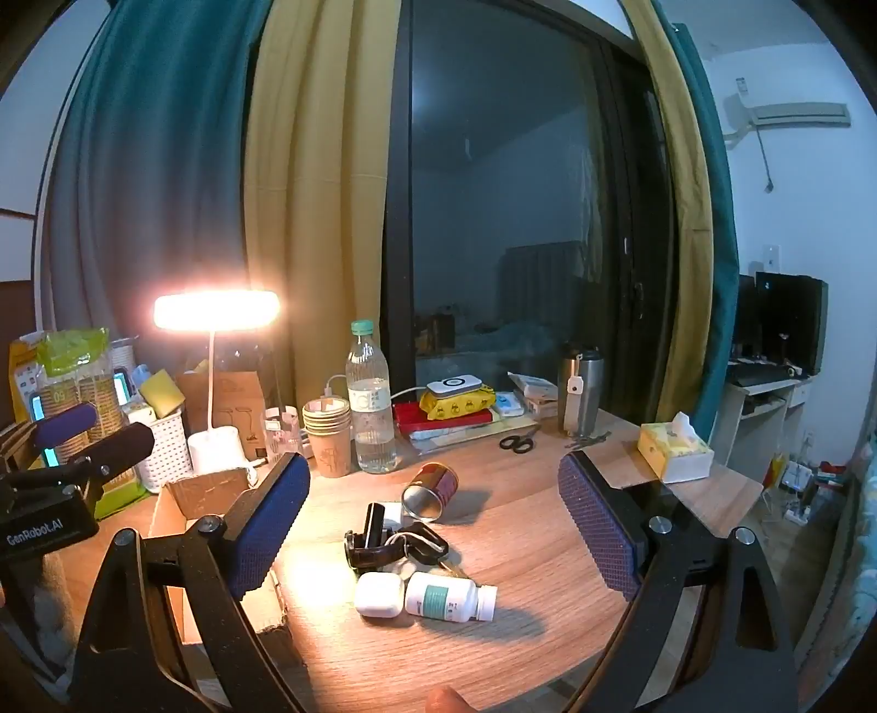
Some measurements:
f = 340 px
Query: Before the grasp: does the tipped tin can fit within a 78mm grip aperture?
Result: yes
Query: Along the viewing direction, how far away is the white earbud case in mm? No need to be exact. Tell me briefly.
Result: The depth is 248mm.
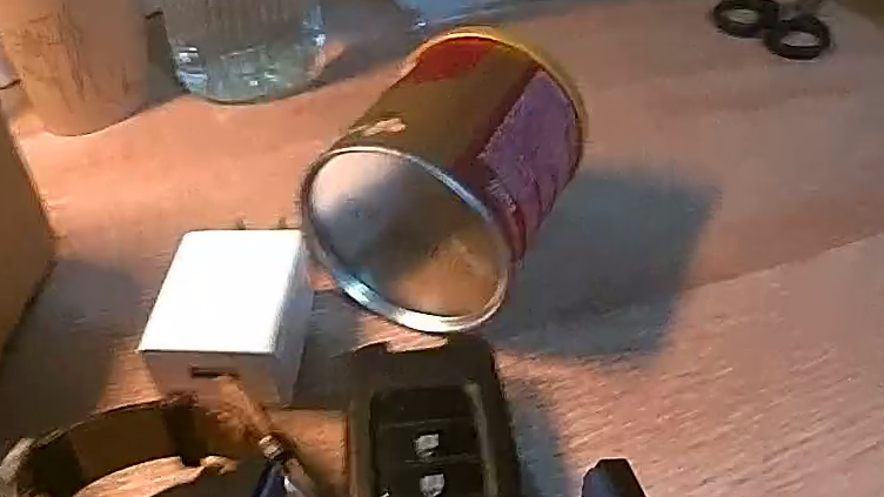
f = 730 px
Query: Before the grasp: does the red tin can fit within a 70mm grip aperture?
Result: yes
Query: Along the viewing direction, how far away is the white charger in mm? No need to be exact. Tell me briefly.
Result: The depth is 162mm.
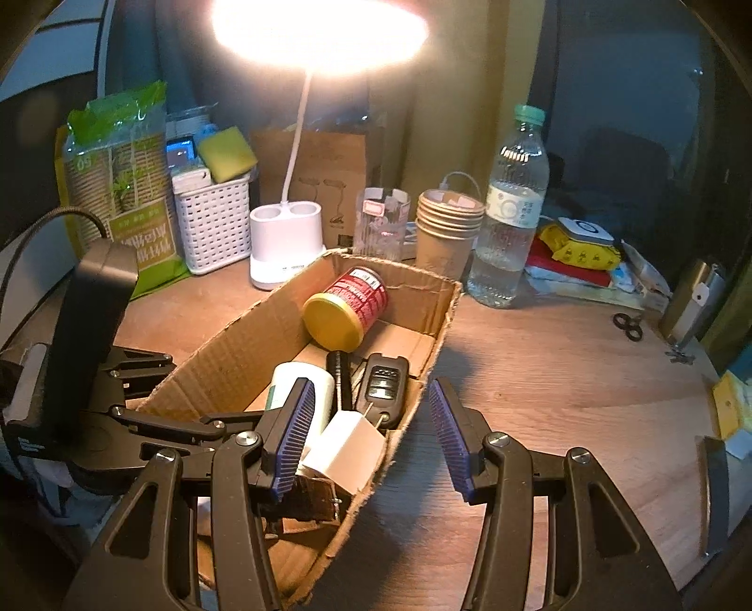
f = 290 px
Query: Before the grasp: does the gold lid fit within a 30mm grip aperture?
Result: no
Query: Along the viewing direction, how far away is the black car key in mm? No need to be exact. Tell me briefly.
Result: The depth is 209mm.
